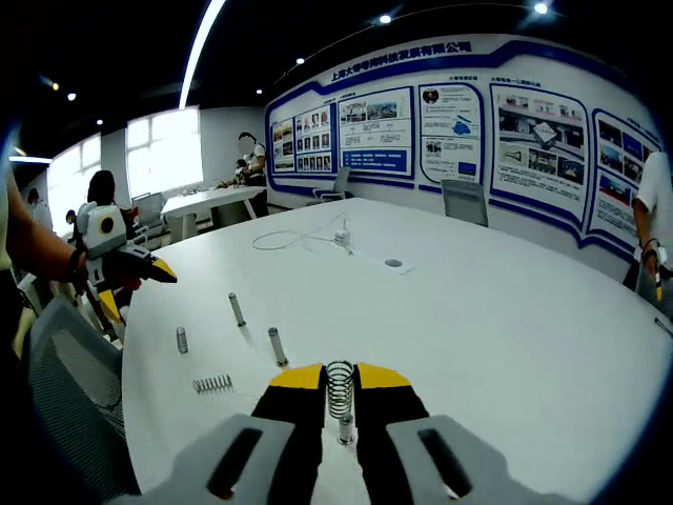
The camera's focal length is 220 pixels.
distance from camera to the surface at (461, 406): 18.0 cm
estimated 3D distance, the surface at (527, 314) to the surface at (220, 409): 50.8 cm
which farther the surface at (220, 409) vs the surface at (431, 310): the surface at (431, 310)
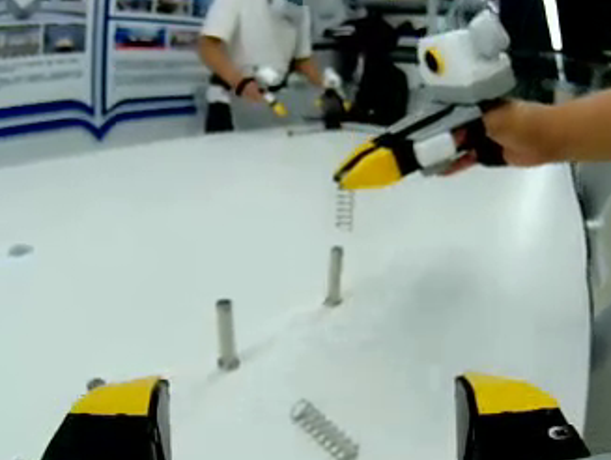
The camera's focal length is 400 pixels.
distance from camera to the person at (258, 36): 134.5 cm
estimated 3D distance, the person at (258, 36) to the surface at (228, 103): 29.9 cm
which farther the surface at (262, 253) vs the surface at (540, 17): the surface at (540, 17)
